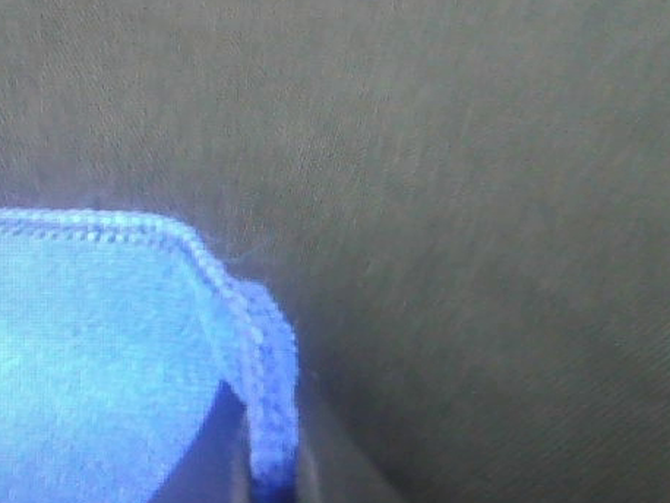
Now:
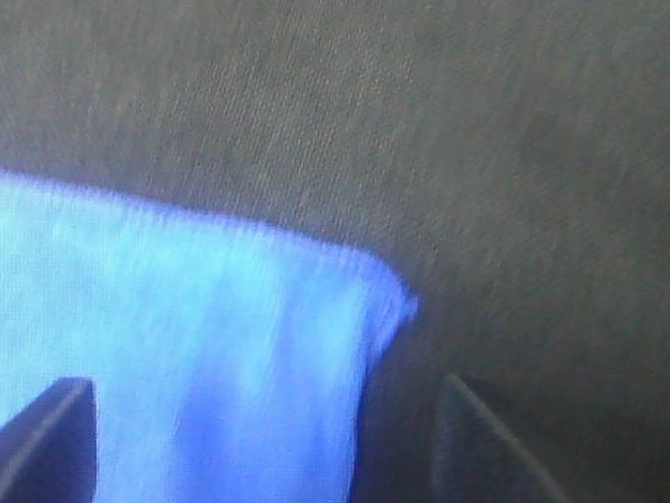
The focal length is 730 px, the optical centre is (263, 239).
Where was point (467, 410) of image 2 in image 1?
on the gripper
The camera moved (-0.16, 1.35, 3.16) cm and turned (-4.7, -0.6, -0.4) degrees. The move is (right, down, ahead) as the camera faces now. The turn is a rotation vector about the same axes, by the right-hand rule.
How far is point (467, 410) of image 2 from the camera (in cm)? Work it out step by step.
In image 1: it moves with the camera, so can't triangulate
Depth: about 10.4 cm
